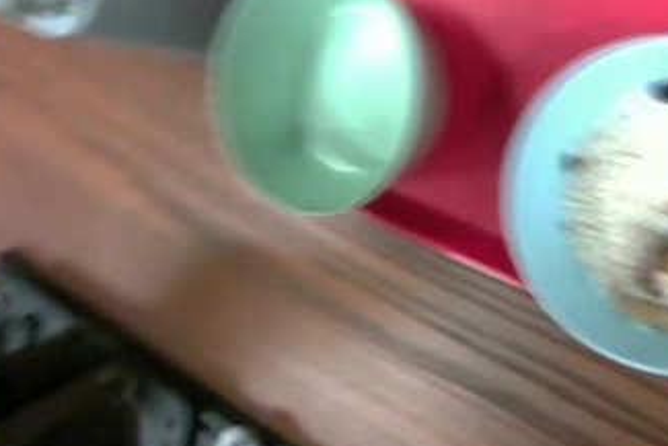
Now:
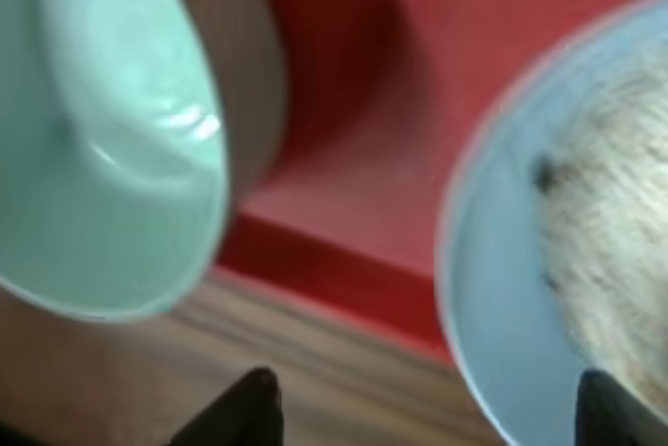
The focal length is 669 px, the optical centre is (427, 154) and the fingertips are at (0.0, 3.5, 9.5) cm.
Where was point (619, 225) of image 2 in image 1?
[605, 193]
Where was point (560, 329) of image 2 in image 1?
[569, 255]
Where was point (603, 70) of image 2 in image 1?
[603, 110]
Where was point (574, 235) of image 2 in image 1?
[580, 199]
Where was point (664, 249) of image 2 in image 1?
[628, 206]
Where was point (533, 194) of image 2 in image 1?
[559, 174]
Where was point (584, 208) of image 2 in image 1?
[586, 183]
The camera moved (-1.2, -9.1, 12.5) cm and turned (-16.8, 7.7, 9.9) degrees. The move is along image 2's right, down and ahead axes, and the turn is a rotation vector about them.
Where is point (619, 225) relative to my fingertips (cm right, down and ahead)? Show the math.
Same point in image 1: (605, 193)
Lens distortion: small
Without the rotation = (605, 193) rotated by (16.8, -7.7, -9.9) degrees = (502, -28)
Parallax in y = -28 − 225 = -253 px
Pixels from centre = -28 − 154 = -182 px
Depth = (focal length × move down − pixels from centre × move ahead) / parallax = (669 × (-9.1) − (-182) × 12.5) / (-253) = (-6087.9 − (-2275)) / (-253) = -3812.9 / (-253) = 15.1 cm
Right of the camera = (x − centre x) × depth / focal length = (619 − 427) × 15.1 / 669 = 4.3 cm
Down from the camera = (y − centre y) × depth / focal length = (225 − 154) × 15.1 / 669 = 1.6 cm
From the fingertips = (right, down, depth) − fingertips = (4.3, 1.6, 15.1) − (0.0, 3.5, 9.5) = (4.3, -1.9, 5.6) cm
Would closing now pinch that exact spot? no
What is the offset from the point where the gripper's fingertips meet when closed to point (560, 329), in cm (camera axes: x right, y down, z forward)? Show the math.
Same point in image 1: (569, 255)
Lens distortion: small
Without the rotation = (569, 255) rotated by (16.8, -7.7, -9.9) degrees = (475, 40)
Parallax in y = 40 − 329 = -289 px
Pixels from centre = 40 − 154 = -114 px
Depth = (focal length × move down − pixels from centre × move ahead) / parallax = (669 × (-9.1) − (-114) × 12.5) / (-289) = (-6087.9 − (-1425)) / (-289) = -4662.9 / (-289) = 16.1 cm
Right of the camera = (x − centre x) × depth / focal length = (560 − 427) × 16.1 / 669 = 3.2 cm
Down from the camera = (y − centre y) × depth / focal length = (329 − 154) × 16.1 / 669 = 4.2 cm
From the fingertips = (right, down, depth) − fingertips = (3.2, 4.2, 16.1) − (0.0, 3.5, 9.5) = (3.2, 0.7, 6.6) cm
Would closing now pinch that exact spot? no
